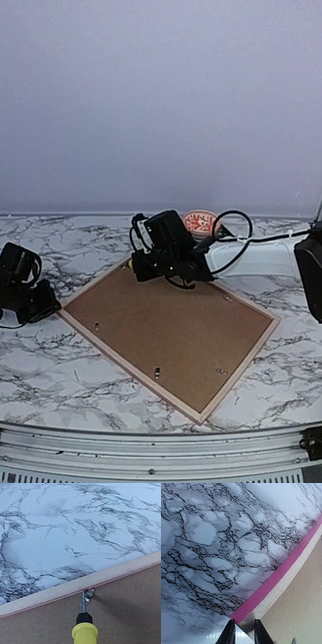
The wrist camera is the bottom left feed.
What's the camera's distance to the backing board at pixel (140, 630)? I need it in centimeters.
14.9 cm
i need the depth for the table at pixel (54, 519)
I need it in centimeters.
26.9 cm
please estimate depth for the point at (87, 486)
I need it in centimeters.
30.9 cm
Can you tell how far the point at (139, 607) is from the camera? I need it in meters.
0.162 m
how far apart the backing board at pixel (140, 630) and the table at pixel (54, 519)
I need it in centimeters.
21.1 cm
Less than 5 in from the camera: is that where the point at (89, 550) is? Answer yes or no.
no
